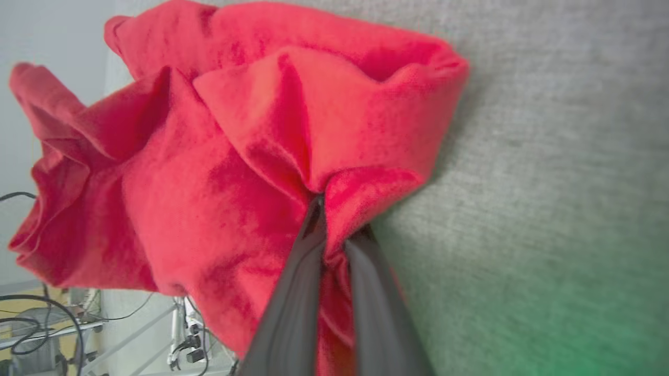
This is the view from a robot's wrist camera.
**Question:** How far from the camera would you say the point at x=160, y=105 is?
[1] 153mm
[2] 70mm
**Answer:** [1] 153mm

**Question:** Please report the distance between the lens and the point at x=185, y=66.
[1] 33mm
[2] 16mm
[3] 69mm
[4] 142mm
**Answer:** [4] 142mm

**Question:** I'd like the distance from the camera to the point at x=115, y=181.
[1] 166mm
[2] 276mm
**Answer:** [1] 166mm

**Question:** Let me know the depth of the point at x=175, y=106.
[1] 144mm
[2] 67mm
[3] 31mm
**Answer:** [1] 144mm

